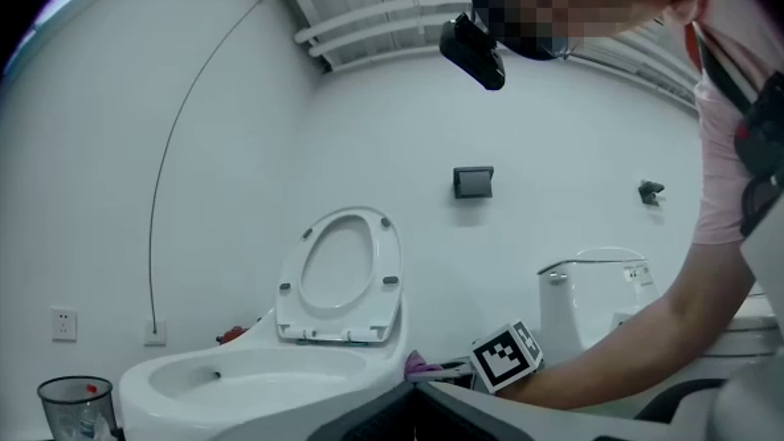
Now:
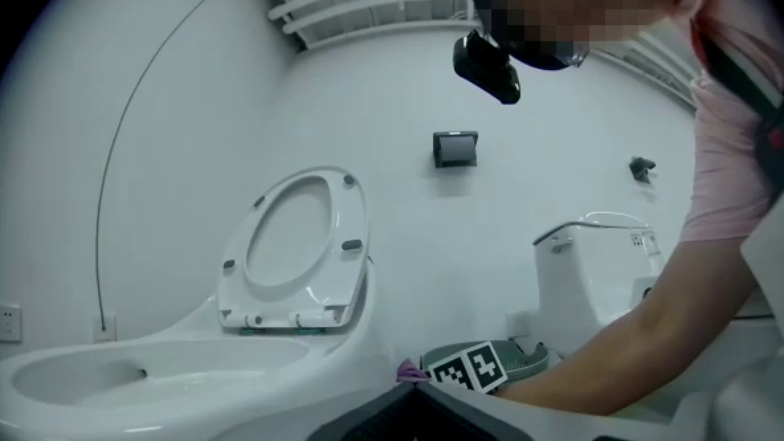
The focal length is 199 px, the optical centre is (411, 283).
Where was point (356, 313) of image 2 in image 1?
[394, 332]
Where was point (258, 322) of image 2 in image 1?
[314, 335]
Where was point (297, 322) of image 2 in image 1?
[348, 337]
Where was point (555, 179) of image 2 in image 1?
[565, 208]
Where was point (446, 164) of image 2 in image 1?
[465, 196]
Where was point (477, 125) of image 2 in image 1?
[492, 158]
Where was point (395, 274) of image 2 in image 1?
[418, 294]
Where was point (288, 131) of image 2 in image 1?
[320, 156]
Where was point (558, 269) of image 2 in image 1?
[555, 300]
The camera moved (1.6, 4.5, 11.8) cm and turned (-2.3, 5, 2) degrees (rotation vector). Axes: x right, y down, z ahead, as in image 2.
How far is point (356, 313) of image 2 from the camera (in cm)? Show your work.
Match in image 1: (394, 332)
Lens distortion: small
With the camera's turn undone = (394, 332) rotated by (2.3, -5, -2) degrees = (378, 325)
Shift in x = 378 − 356 = 22 px
Pixels from centre = 378 − 411 = -33 px
Depth = (focal length × move right − pixels from centre × move ahead) ÷ shift = (199 × 1.6 − (-33) × 11.8) ÷ 22 = (318.4 − (-389.4)) ÷ 22 = 707.8 ÷ 22 = 32.2 cm
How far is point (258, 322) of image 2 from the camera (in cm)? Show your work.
Match in image 1: (314, 335)
Lens distortion: too large to triangulate
Estimated depth ≈ 32.7 cm
